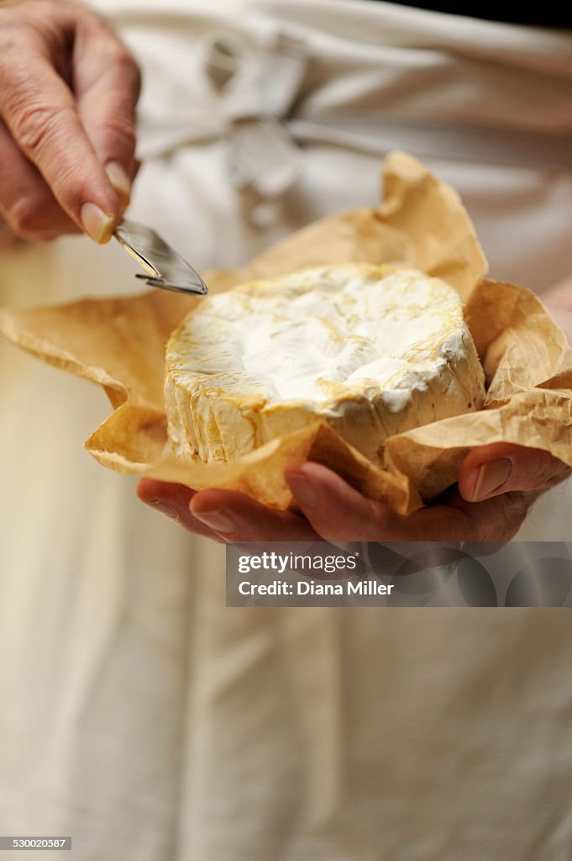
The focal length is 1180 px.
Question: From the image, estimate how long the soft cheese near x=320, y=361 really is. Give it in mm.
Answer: About 107 mm.

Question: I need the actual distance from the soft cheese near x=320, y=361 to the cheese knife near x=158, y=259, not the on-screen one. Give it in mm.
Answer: About 71 mm.

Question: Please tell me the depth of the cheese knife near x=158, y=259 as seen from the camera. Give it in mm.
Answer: About 426 mm.

